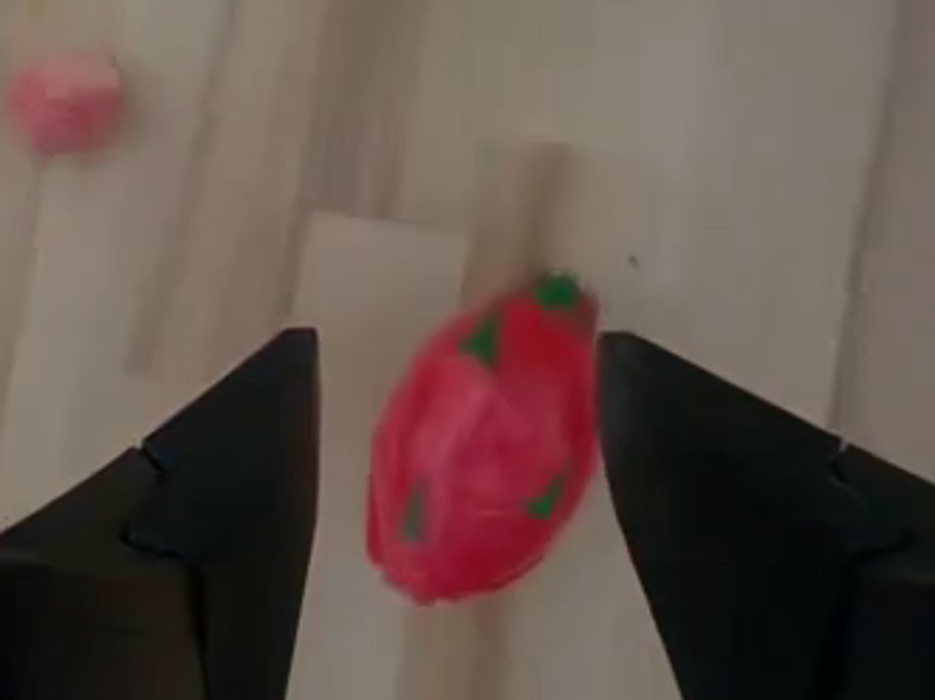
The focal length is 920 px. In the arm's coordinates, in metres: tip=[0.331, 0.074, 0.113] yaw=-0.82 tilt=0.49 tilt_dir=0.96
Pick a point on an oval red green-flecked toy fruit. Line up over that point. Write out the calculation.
Oval red green-flecked toy fruit: at (475, 447)
Spot straight below the gripper: (471, 366)
Error right in the picture ≈ 0.000 m
Error up in the picture ≈ -0.016 m
Picture right, in the arm's axes = (cos(yaw), sin(yaw)) = (cos(-0.82), sin(-0.82)) = (0.682, -0.731)
Picture up, in the arm's axes = (-sin(yaw), cos(yaw)) = (0.731, 0.682)
Move = error right × picture right + error up × picture up = 0.000 × (0.682, -0.731) + (-0.016) × (0.731, 0.682) = (-0.012, -0.011) m
Goal = tip + move = (0.331, 0.074) + (-0.012, -0.011) = (0.319, 0.063) m
Distance to move = √((-0.012)² + (-0.011)²) = 0.016 m
Already lined up (within 0.02 m)? 0.016 < 0.02, so yes
